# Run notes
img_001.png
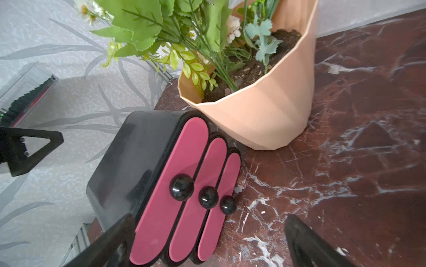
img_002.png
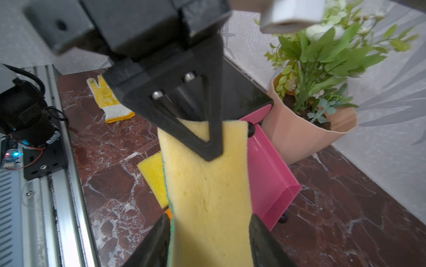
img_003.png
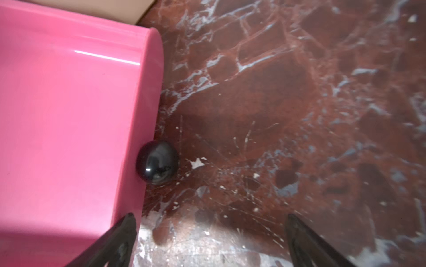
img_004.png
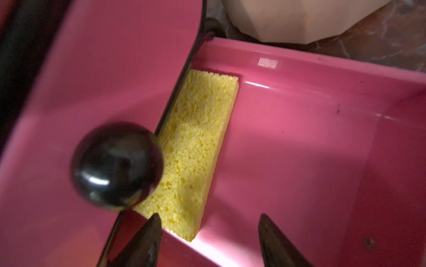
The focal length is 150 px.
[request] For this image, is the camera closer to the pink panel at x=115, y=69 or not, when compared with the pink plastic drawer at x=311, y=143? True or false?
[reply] true
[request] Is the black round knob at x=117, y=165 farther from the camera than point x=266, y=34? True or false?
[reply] false
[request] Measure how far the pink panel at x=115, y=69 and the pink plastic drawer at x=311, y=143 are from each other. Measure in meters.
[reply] 0.125m
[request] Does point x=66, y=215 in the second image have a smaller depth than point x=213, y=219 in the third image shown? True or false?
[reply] false
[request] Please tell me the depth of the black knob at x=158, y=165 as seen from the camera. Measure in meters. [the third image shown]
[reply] 0.101m
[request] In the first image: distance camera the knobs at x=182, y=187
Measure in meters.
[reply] 0.179m
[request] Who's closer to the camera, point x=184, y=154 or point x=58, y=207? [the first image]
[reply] point x=184, y=154
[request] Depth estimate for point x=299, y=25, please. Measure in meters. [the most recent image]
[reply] 0.106m
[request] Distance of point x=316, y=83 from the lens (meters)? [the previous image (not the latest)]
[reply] 0.122m
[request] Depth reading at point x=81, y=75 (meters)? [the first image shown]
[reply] 0.570m
